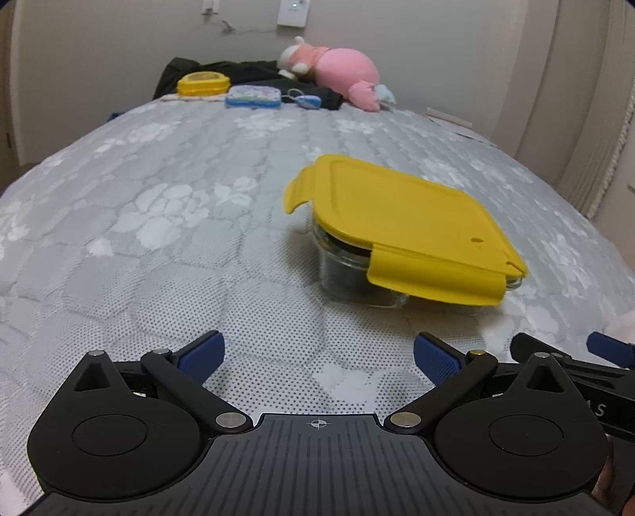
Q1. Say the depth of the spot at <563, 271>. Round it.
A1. about 14 in

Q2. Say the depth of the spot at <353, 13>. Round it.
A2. about 39 in

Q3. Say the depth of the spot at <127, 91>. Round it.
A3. about 47 in

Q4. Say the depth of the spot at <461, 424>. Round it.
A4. about 2 in

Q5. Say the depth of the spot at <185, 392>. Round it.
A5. about 3 in

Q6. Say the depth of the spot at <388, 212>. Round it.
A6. about 9 in

